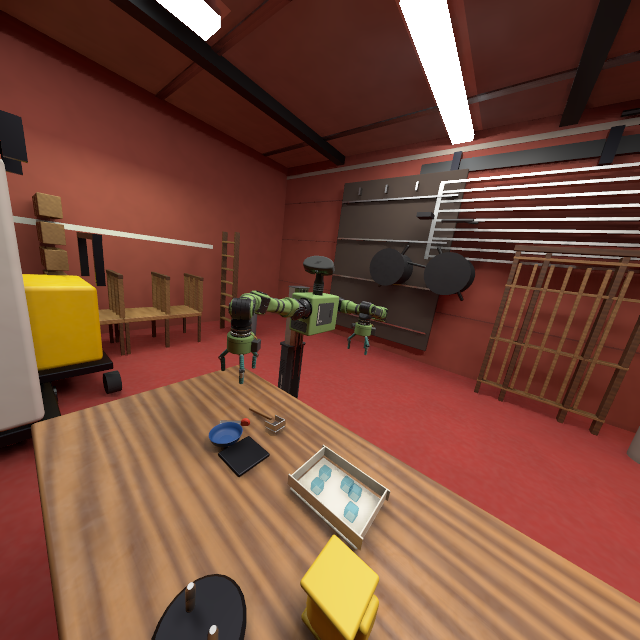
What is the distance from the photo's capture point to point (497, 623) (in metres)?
0.462

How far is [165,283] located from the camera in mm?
3177

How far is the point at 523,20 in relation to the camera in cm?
187.1

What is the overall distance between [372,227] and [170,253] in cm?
351.8

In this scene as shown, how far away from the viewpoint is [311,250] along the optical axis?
529.8 centimetres

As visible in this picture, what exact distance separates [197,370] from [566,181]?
16.269ft

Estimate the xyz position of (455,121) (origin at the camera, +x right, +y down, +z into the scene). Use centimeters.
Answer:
(170.2, -249.4, 296.9)

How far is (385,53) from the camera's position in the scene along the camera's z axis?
230.3 centimetres

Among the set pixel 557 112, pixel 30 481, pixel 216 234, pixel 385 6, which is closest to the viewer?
pixel 30 481

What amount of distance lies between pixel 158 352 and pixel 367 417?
282.9 cm

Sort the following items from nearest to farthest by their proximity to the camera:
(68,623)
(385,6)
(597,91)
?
1. (68,623)
2. (385,6)
3. (597,91)

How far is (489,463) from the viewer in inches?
76.84

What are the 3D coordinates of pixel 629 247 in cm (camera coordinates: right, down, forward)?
(328.9, -77.1, 251.2)

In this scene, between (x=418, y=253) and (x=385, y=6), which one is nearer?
(x=385, y=6)

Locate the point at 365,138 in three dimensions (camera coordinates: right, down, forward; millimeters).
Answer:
(738, -2944, 3834)

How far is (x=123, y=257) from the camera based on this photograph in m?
3.552

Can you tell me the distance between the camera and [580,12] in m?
1.771

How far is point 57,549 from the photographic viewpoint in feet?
1.602

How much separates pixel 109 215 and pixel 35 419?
9.925 ft

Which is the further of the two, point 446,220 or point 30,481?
point 446,220

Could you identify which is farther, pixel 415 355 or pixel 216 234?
pixel 216 234

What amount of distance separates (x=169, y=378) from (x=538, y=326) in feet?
15.053

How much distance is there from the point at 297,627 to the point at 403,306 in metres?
3.944
